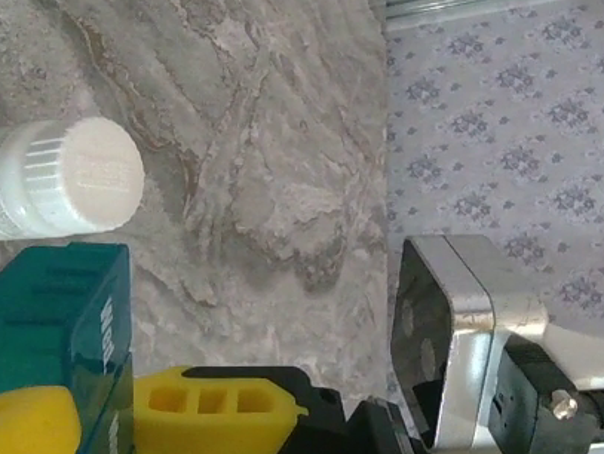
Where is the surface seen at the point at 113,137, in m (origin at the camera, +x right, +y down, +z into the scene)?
(-0.069, -0.033, 0.219)

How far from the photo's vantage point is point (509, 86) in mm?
760

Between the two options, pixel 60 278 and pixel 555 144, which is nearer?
pixel 60 278

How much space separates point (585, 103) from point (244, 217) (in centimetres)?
50.9

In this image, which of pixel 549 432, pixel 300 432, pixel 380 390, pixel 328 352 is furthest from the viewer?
pixel 380 390

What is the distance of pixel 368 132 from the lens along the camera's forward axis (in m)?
0.698

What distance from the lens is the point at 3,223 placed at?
8.52 inches

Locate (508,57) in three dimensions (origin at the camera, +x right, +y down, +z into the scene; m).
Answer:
(0.283, -0.233, 0.767)

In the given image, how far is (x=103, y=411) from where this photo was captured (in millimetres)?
125

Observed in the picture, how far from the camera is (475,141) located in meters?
0.771

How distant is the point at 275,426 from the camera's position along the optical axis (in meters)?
0.163

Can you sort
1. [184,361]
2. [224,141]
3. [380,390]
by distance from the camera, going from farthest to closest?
[380,390]
[224,141]
[184,361]

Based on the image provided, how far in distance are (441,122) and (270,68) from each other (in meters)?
0.379

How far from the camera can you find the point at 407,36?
0.843 m

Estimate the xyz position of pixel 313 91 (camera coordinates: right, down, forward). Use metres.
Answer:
(0.012, -0.133, 0.564)

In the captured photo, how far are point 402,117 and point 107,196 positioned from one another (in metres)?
0.662

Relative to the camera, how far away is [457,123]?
30.93 inches

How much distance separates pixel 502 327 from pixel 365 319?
1.779 feet

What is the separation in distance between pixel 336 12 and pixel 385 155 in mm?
199

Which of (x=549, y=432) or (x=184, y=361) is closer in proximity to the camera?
(x=549, y=432)

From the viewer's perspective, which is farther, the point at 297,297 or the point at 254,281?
the point at 297,297

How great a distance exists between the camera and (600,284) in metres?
0.678

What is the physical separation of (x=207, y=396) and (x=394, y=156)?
0.685 metres
